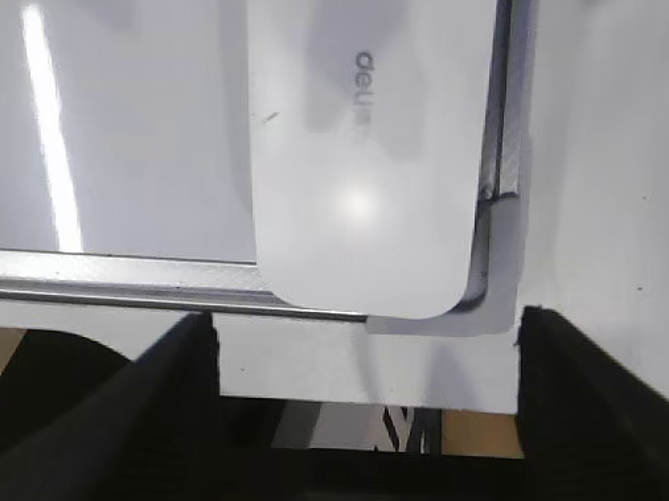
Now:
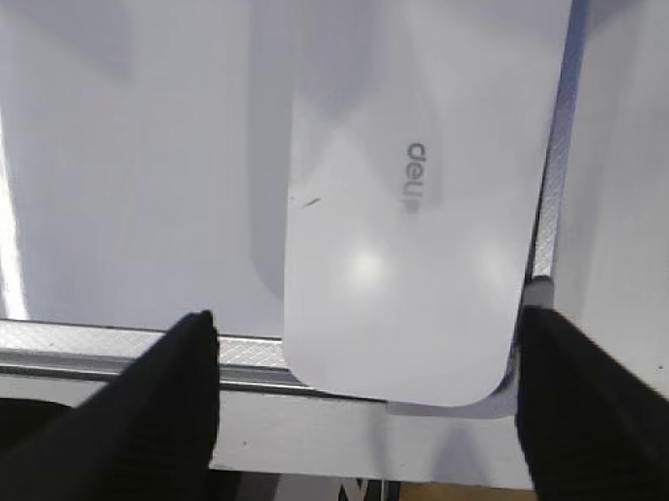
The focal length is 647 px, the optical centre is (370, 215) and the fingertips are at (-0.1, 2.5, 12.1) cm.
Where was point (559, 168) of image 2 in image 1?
[520, 83]
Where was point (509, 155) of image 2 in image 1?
[452, 61]
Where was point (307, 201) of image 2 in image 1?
[267, 116]
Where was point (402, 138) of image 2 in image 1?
[349, 48]
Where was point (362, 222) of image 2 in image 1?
[319, 137]
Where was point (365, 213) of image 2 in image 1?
[321, 126]
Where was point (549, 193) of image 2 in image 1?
[509, 109]
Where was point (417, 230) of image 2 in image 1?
[370, 142]
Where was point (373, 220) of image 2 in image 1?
[329, 133]
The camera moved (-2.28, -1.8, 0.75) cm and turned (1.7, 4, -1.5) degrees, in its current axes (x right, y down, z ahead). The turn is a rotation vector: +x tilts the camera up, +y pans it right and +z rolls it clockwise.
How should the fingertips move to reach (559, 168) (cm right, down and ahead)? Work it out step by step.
In image 1: (520, 83)
Lens distortion: small
Corrected for the turn = (520, 83) rotated by (-1.7, -4, 1.5) degrees = (475, 108)
Disparity in x = 475 − 559 = -84 px
Pixels from centre = 475 − 370 = 105 px
Depth = (focal length × move right − pixels from centre × move ahead) / disparity = (647 × (-2.28) − 105 × 0.75) / (-84) = (-1475.16 − 78.75) / (-84) = -1553.91 / (-84) = 18.5 cm
Right of the camera = (x − centre x) × depth / focal length = (559 − 370) × 18.5 / 647 = 5.4 cm
Down from the camera = (y − centre y) × depth / focal length = (168 − 215) × 18.5 / 647 = -1.3 cm
Offset = (right, down, depth) − fingertips = (5.4, -1.3, 18.5) − (-0.1, 2.5, 12.1) = (5.5, -3.8, 6.4) cm
Between the fingers? no
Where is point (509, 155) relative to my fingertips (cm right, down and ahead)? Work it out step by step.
In image 1: (452, 61)
Lens distortion: small
Corrected for the turn = (452, 61) rotated by (-1.7, -4, 1.5) degrees = (410, 84)
Disparity in x = 410 − 509 = -99 px
Pixels from centre = 410 − 370 = 40 px
Depth = (focal length × move right − pixels from centre × move ahead) / disparity = (647 × (-2.28) − 40 × 0.75) / (-99) = (-1475.16 − 30) / (-99) = -1505.16 / (-99) = 15.2 cm
Right of the camera = (x − centre x) × depth / focal length = (509 − 370) × 15.2 / 647 = 3.3 cm
Down from the camera = (y − centre y) × depth / focal length = (155 − 215) × 15.2 / 647 = -1.4 cm
Offset = (right, down, depth) − fingertips = (3.3, -1.4, 15.2) − (-0.1, 2.5, 12.1) = (3.4, -3.9, 3.1) cm
Between the fingers? no
